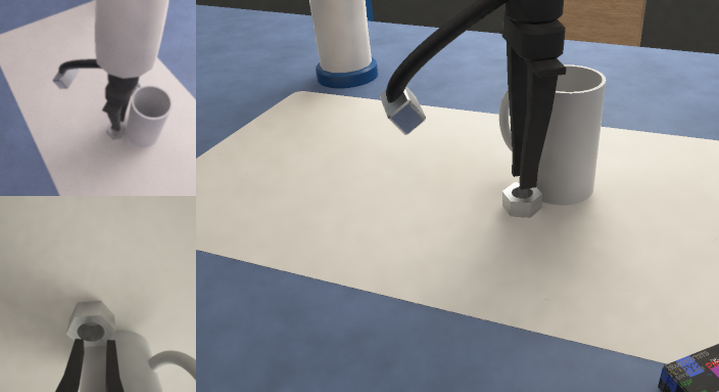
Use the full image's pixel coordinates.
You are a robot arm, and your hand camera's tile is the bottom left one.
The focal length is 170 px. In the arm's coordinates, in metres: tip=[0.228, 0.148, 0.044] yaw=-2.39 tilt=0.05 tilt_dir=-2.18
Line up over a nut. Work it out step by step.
Nut: at (94, 315)
Spot straight below the gripper: (96, 318)
Gap right in the image ≈ 0.000 m
Gap up in the image ≈ 0.019 m
Image right, in the arm's axes = (cos(yaw), sin(yaw)) = (cos(-2.39), sin(-2.39)) = (-0.731, -0.683)
Image up, in the arm's axes = (-sin(yaw), cos(yaw)) = (0.683, -0.731)
Move = gap right × image right + gap up × image up = 0.000 × (-0.731, -0.683) + 0.019 × (0.683, -0.731) = (0.013, -0.014) m
Goal = tip + move = (0.228, 0.148) + (0.013, -0.014) = (0.241, 0.134) m
Distance to move = √(0.013² + (-0.014)²) = 0.019 m
Already lined up (within 0.02 m)? 0.019 < 0.02, so yes
